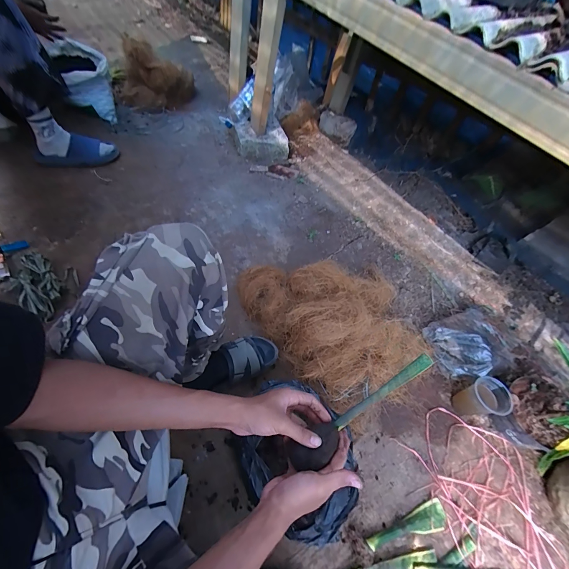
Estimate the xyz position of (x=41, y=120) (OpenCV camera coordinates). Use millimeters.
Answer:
(-829, -558, 951)

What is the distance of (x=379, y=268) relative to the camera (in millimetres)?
999

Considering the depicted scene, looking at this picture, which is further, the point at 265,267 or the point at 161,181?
the point at 161,181

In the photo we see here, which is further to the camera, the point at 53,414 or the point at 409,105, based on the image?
the point at 409,105

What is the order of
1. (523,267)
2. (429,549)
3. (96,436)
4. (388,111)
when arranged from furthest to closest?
1. (388,111)
2. (523,267)
3. (429,549)
4. (96,436)

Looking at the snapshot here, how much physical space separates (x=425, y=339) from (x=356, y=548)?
547mm

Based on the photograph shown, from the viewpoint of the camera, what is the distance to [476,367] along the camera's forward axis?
2.609ft

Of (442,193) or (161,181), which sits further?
(442,193)

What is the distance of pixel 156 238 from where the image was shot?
37.5cm

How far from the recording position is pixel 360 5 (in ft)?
2.34

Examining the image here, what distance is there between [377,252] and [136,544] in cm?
98.5

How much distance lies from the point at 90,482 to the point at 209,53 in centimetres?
203.5

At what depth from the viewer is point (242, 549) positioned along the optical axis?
12.06 inches

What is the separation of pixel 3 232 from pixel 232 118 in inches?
35.92

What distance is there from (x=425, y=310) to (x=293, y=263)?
0.46 metres

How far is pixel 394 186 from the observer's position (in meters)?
1.26

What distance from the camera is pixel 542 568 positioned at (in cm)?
63.8

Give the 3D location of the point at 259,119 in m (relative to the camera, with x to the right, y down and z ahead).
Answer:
(-0.104, -0.658, 1.167)

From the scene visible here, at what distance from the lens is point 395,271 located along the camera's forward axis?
1.01 metres

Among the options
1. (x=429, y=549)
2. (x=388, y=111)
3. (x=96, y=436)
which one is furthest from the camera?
(x=388, y=111)

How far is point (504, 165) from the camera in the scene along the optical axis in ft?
3.84

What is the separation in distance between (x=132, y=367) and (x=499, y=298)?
1.11m

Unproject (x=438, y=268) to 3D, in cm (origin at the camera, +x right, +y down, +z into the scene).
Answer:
(53.6, -5.3, 104.2)
